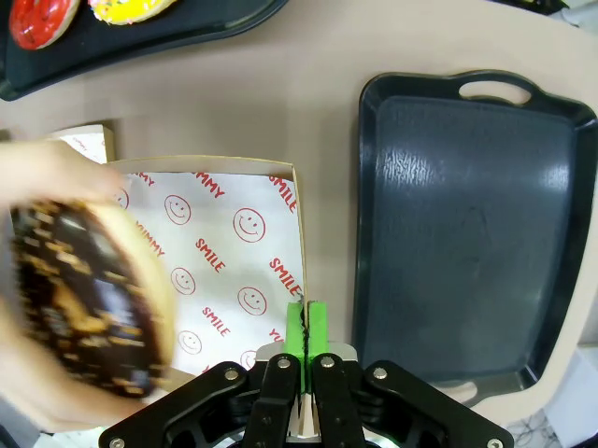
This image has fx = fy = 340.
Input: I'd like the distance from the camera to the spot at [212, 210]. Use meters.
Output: 0.147 meters.
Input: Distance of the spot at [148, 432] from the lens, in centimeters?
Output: 6.8 centimeters.
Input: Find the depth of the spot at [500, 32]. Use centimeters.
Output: 26.3 centimeters.
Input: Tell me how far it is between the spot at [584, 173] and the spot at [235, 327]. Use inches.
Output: 15.7 inches.
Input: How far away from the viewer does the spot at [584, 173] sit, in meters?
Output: 0.292 meters.
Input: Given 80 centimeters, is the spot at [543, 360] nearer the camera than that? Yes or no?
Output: Yes.
